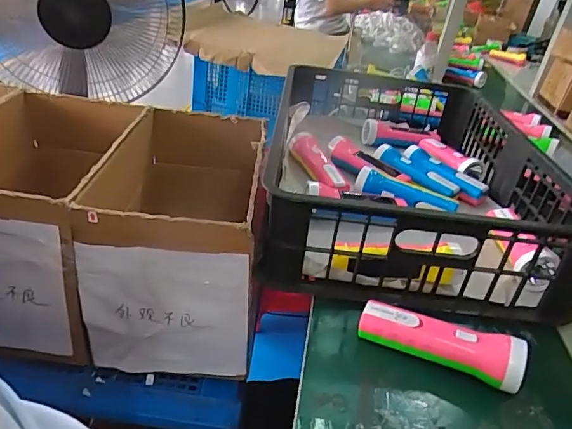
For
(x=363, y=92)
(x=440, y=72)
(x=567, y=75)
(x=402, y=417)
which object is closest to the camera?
(x=402, y=417)

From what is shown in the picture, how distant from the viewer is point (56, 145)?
84.9 cm

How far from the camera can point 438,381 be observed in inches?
18.25

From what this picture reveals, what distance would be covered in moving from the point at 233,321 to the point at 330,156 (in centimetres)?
37.4

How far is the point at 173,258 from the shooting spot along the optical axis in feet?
1.779

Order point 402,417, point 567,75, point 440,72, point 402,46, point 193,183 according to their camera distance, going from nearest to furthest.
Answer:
point 402,417 → point 193,183 → point 567,75 → point 440,72 → point 402,46

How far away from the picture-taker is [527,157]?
27.27 inches

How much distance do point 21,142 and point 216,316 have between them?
540mm

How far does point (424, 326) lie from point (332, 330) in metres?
0.103

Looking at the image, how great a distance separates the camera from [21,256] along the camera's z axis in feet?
1.782

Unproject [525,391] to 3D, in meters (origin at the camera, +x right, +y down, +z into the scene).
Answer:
(0.240, 0.177, 0.459)

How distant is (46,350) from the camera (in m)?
0.622

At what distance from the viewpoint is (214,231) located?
521 millimetres

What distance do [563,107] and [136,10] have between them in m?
1.173

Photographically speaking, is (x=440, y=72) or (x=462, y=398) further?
(x=440, y=72)

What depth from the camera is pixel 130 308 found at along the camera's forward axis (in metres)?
0.586

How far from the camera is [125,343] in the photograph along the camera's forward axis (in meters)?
0.617

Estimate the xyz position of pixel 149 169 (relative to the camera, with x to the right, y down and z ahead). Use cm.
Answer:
(-25.8, -8.4, 86.5)

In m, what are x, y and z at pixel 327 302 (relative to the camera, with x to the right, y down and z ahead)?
(0.050, 0.105, 0.546)

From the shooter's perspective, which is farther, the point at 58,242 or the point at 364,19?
the point at 364,19

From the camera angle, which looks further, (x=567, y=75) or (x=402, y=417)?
(x=567, y=75)

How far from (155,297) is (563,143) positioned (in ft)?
3.916

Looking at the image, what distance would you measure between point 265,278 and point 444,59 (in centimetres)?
125.1
